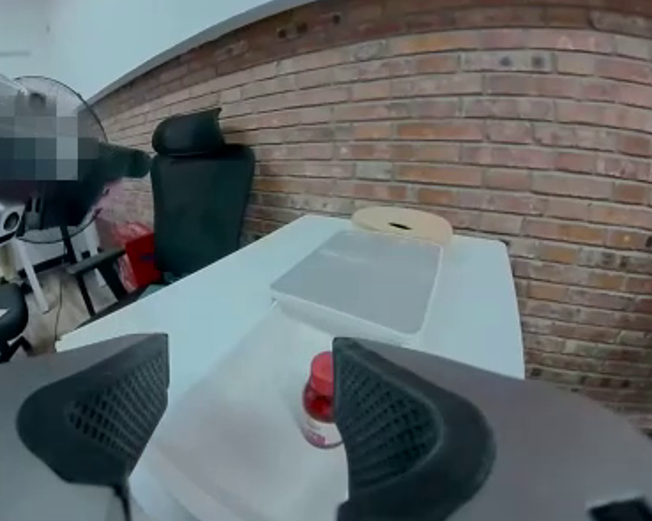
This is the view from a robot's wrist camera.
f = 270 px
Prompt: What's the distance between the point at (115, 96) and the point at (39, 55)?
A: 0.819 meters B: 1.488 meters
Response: B

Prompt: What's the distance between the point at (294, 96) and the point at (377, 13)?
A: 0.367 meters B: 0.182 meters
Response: A

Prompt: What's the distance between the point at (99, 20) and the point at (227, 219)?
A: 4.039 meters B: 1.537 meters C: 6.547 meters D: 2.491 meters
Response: B

